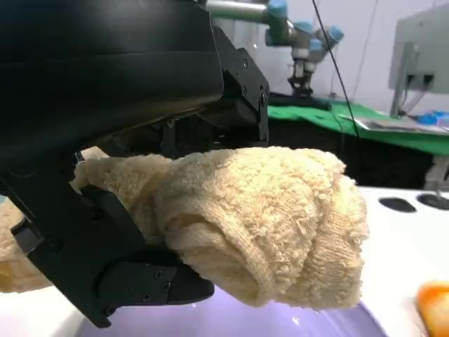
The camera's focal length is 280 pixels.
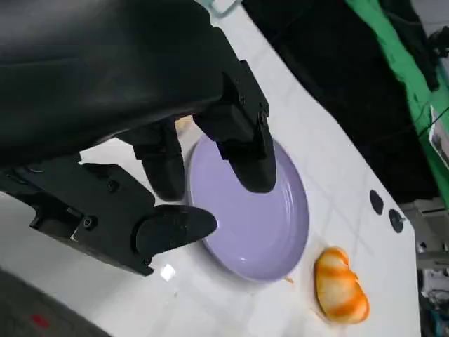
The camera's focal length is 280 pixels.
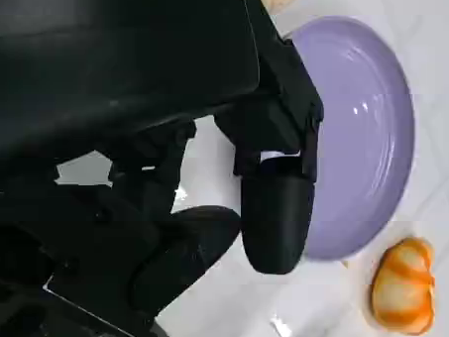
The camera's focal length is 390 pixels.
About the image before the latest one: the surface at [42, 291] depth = 7.6 in.
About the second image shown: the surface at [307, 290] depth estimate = 14.3 in.
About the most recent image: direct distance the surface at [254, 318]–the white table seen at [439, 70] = 12.8 in.
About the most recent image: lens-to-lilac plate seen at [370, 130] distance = 13.7 in.
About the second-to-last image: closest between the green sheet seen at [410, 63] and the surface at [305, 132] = The surface at [305, 132].
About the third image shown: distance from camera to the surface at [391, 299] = 14.1 in.
